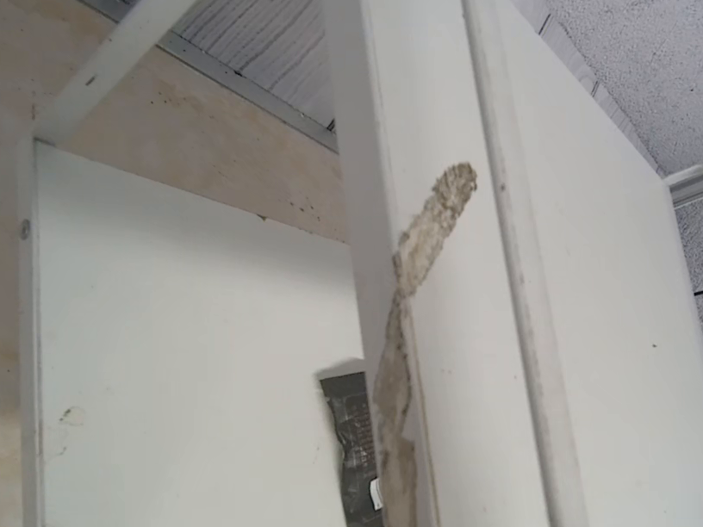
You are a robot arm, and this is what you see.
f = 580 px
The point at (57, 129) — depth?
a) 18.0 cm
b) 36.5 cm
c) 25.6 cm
c

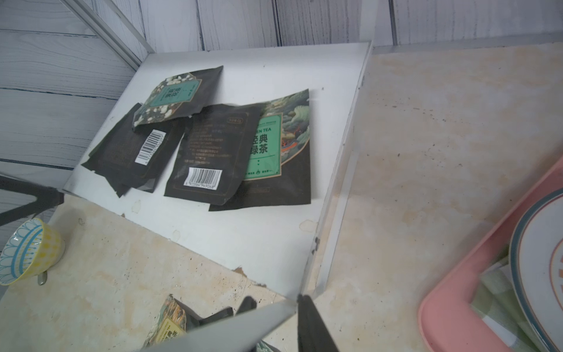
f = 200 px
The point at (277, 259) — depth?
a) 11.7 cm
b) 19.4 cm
a

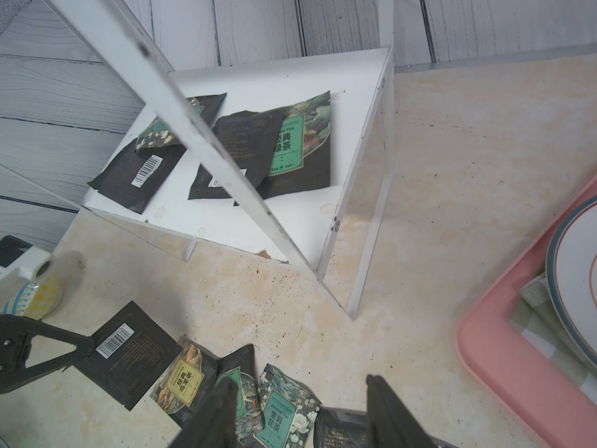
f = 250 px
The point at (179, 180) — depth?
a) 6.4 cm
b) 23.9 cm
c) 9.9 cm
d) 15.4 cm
b

